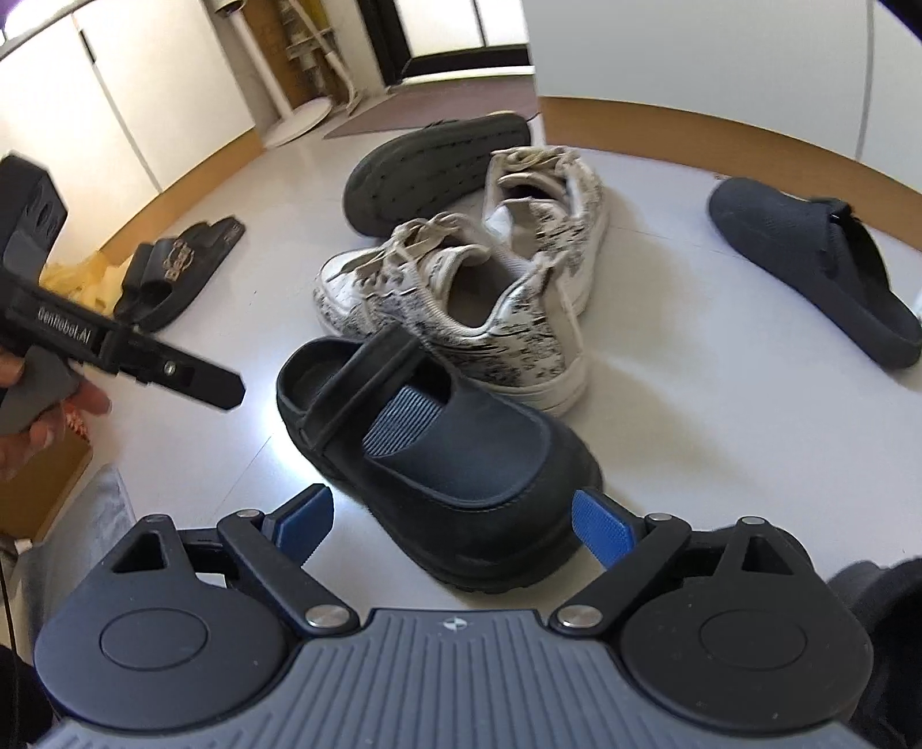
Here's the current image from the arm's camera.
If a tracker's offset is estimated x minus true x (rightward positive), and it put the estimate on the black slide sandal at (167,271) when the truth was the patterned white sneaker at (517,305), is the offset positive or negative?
negative

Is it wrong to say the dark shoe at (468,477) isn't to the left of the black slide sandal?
no

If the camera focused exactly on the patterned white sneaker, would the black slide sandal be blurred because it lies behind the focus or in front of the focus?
behind the focus

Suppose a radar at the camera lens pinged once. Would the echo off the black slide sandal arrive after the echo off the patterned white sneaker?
yes

